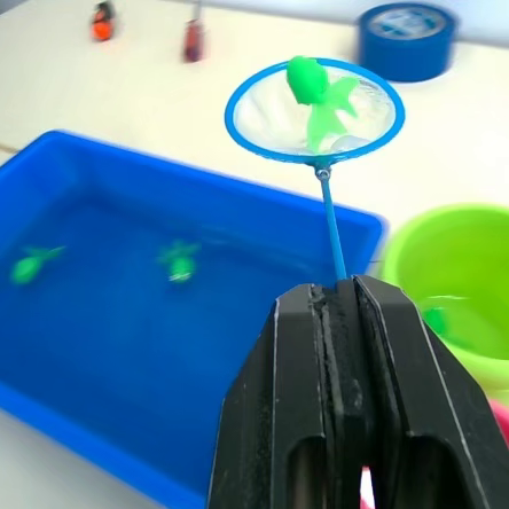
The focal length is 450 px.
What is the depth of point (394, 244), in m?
0.257
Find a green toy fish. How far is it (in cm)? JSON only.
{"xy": [307, 79], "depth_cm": 18.1}
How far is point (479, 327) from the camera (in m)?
0.298
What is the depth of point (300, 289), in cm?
8.1
